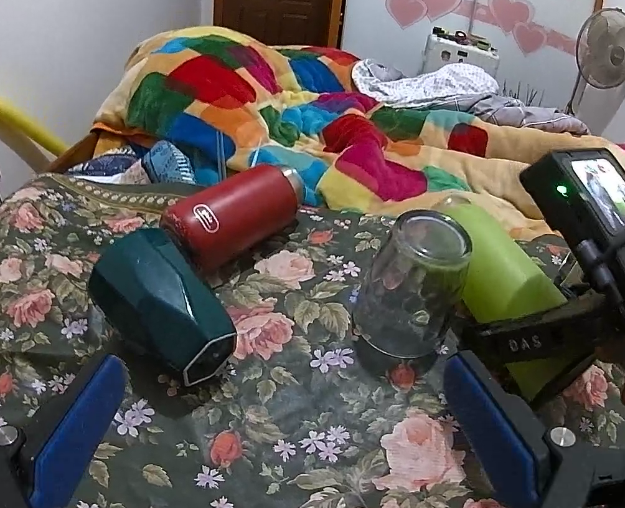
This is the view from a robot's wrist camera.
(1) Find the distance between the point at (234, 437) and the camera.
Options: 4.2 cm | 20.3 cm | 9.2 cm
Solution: 20.3 cm
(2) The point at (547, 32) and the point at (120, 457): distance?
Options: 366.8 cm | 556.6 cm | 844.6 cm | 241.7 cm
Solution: 241.7 cm
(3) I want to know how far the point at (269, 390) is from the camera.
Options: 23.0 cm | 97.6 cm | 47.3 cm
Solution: 23.0 cm
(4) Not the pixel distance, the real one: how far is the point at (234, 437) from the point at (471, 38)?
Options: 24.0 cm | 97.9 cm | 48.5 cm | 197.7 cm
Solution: 197.7 cm
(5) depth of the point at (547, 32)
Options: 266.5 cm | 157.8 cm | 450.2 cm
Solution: 157.8 cm
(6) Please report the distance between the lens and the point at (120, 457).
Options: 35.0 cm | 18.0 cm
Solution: 18.0 cm
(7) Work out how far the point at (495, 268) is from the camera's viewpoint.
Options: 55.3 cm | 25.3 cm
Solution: 25.3 cm
